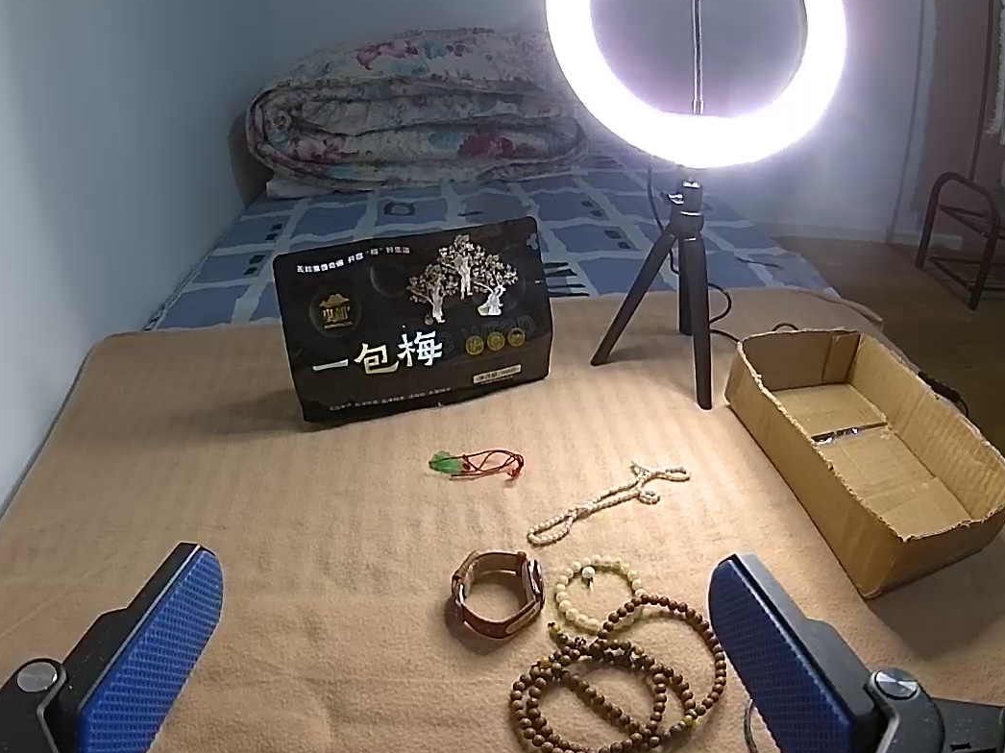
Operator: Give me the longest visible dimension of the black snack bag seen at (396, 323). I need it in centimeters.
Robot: ~23.4cm
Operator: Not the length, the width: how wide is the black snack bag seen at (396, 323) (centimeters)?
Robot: ~14.9cm
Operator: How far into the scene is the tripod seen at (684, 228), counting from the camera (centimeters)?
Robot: ~49.1cm
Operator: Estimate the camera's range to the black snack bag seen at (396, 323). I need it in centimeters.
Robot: ~50.0cm
